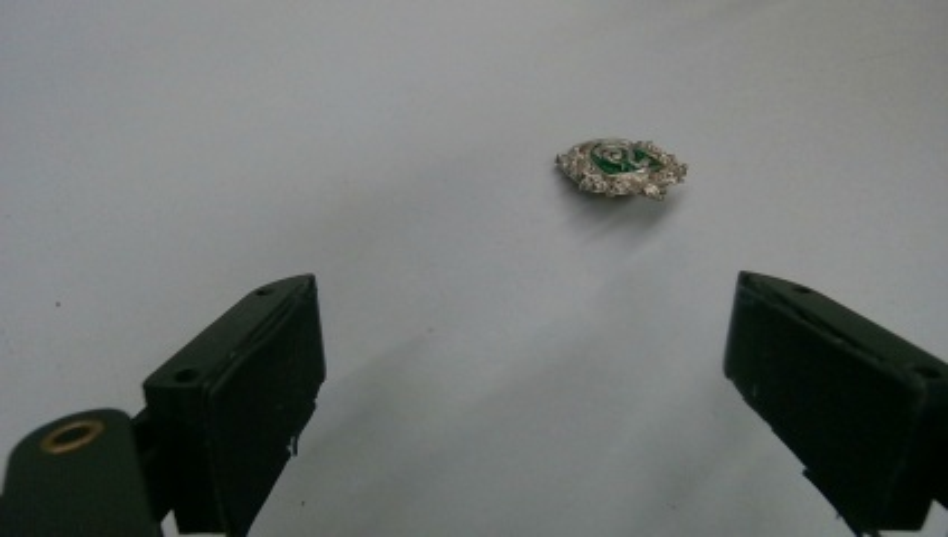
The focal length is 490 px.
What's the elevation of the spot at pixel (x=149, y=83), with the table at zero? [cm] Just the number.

0.0

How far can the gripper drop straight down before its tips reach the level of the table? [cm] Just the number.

1.7

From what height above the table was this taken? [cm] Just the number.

11.6

